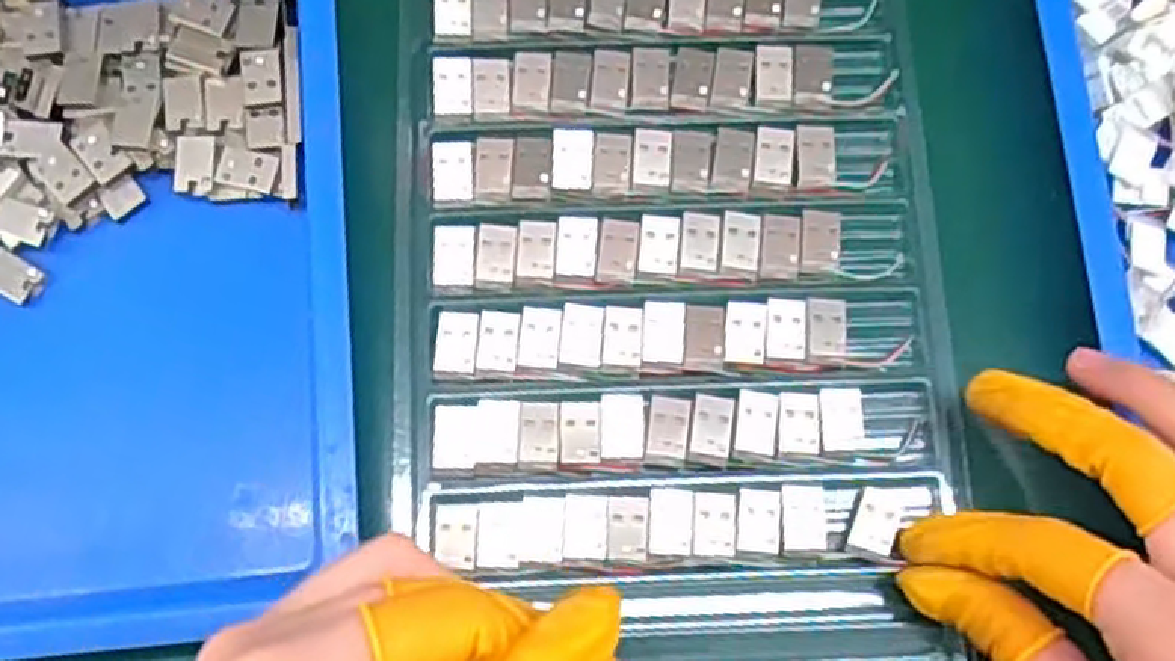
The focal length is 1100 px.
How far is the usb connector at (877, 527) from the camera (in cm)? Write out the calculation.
Endpoints: (884, 489), (860, 555)
True size ≈ 2.0 cm
Apparent size = √((884 − 860)² + (555 − 489)²) = 70 px
Depth = focal length × true size ÷ apparent size = 1100 × 2.0 ÷ 70 = 31.4 cm
